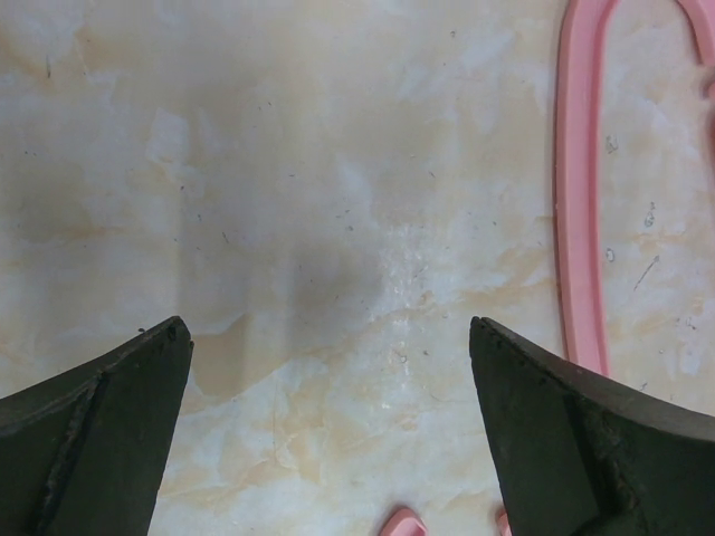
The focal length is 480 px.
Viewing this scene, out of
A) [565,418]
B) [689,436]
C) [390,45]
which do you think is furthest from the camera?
[390,45]

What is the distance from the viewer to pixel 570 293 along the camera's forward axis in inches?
8.14

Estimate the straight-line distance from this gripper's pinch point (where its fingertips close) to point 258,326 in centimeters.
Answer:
3.8

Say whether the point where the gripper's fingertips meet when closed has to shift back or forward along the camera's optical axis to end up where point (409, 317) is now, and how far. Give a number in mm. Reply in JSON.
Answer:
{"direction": "forward", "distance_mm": 43}

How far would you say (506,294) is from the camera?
202 mm

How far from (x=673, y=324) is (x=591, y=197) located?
0.080 metres

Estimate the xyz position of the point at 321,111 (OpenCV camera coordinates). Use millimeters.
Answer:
(-13, -55, 169)

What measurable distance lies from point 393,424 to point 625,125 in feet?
0.513

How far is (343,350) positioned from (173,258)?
2.81 inches

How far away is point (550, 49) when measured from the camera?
7.50 inches

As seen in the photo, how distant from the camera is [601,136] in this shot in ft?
0.664

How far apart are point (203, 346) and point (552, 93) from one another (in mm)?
165

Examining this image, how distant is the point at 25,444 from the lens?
2.63 inches

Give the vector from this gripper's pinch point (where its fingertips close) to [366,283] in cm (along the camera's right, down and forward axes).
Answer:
(1.2, -1.4, 3.5)

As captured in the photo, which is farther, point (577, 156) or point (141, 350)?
point (577, 156)

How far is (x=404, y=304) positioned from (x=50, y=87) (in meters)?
0.142

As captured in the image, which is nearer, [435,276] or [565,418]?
[565,418]

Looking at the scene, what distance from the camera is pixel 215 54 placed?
15.7 cm

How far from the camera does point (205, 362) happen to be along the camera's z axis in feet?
0.562

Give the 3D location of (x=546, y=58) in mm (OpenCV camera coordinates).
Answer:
(73, -81, 191)

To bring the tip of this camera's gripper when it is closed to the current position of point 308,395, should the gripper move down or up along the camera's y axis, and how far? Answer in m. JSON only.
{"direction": "down", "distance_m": 0.030}

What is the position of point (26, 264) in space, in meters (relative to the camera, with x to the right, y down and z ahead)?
(-0.108, -0.001, 0.150)

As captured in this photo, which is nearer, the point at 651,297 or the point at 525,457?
the point at 525,457

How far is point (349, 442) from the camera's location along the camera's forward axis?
193 mm

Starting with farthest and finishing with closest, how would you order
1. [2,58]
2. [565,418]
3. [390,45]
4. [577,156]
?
1. [577,156]
2. [390,45]
3. [2,58]
4. [565,418]

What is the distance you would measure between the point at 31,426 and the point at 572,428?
0.090 meters

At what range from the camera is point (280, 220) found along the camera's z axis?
0.171 metres
